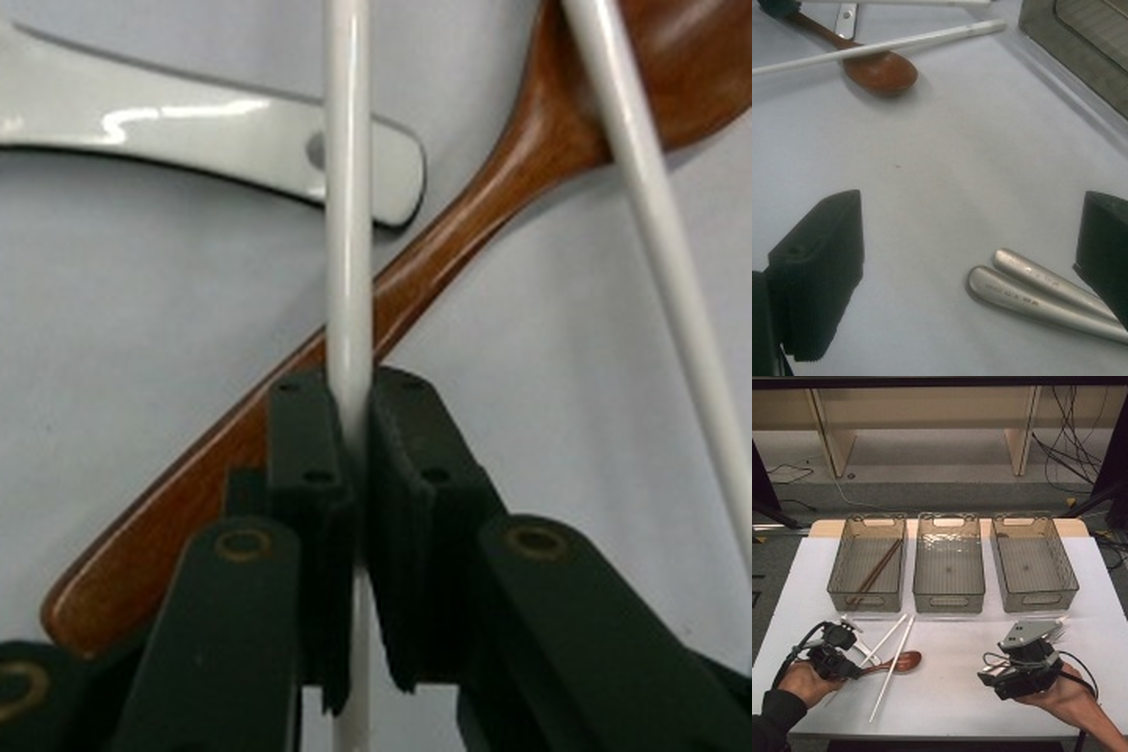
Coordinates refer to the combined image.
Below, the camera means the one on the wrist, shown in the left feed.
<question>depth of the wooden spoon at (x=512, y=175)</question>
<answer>4.8 in</answer>
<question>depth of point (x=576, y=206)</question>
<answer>5.3 in</answer>
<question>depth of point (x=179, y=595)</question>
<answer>2.4 in</answer>
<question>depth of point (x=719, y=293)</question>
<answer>5.7 in</answer>
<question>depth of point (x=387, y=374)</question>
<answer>3.9 in</answer>
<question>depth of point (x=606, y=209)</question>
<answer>5.4 in</answer>
